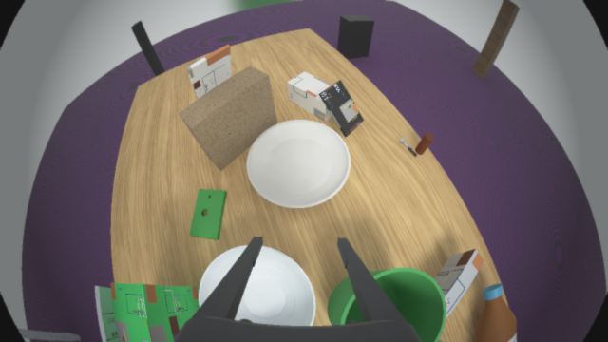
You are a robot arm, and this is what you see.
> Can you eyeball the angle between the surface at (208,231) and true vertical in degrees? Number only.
90
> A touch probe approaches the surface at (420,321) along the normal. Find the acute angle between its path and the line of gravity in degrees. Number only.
90
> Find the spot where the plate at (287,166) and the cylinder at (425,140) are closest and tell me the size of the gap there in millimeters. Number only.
122
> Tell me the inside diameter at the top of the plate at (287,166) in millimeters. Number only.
139
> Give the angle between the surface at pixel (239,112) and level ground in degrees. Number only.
90
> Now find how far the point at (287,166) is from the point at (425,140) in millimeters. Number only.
214
